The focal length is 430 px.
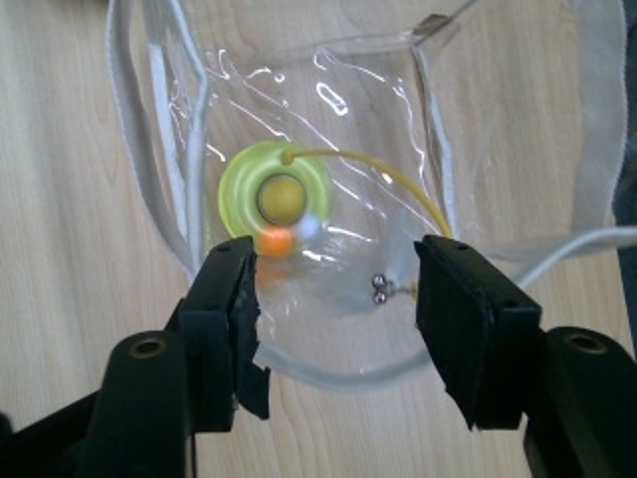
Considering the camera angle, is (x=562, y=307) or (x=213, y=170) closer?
(x=213, y=170)

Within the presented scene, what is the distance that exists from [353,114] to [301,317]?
181mm

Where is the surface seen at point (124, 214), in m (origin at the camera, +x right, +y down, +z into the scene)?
(-0.151, -0.019, 0.331)

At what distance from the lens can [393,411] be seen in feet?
1.25

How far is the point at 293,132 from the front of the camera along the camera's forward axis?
1.200 feet

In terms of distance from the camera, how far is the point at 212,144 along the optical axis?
1.142 ft

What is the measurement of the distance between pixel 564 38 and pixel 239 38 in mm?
326

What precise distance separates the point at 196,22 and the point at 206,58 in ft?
0.10

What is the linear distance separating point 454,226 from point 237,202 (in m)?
0.21

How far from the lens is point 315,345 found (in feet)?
1.20

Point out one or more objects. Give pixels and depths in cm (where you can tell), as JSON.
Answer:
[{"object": "toy", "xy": [273, 196], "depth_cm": 30.7}, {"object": "thin yellow cord", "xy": [379, 170]}]

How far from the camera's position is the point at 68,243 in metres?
0.32

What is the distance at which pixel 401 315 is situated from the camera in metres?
0.39

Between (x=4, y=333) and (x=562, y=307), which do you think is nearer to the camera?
(x=4, y=333)

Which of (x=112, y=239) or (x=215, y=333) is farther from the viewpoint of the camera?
(x=112, y=239)

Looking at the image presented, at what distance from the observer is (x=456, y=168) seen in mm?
405

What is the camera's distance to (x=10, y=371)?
309 millimetres

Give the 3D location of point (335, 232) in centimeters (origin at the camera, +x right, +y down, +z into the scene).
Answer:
(1.4, -0.6, 37.3)
